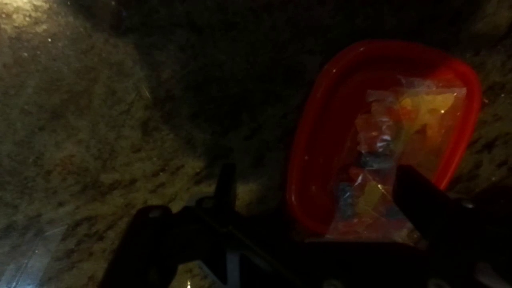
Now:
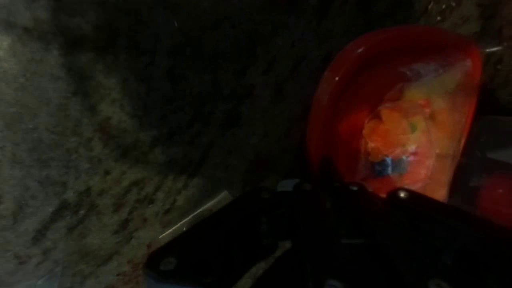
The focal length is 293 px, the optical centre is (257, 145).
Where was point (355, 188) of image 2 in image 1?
on the gripper
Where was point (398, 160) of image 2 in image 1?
moved
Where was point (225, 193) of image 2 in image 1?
hidden
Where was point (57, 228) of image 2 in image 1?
[2, 244]
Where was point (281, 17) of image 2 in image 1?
[275, 88]
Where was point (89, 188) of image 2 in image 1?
[40, 214]
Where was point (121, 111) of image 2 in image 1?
[85, 151]
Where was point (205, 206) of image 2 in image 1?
hidden
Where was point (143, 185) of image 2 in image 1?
[95, 221]
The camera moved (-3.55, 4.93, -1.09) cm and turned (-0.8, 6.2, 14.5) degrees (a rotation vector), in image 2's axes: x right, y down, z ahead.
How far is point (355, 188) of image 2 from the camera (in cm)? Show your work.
Same point in image 1: it moves with the camera, so can't triangulate
Depth ~ 12.6 cm
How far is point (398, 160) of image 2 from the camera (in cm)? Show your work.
Same point in image 1: it moved, so can't triangulate
Depth ~ 18.1 cm
